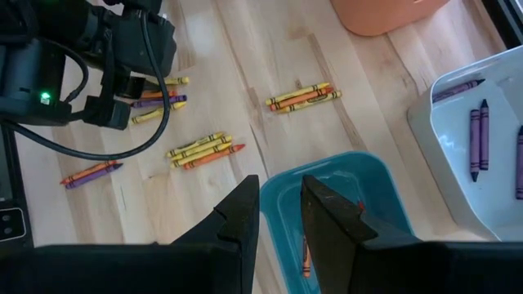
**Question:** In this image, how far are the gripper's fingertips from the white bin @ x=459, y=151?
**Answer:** about 33.5 cm

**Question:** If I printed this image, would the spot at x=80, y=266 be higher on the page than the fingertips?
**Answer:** no

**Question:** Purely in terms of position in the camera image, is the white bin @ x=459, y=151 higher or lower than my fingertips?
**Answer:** higher

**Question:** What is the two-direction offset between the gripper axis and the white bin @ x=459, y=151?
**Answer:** right by 24.5 cm / down by 7.0 cm

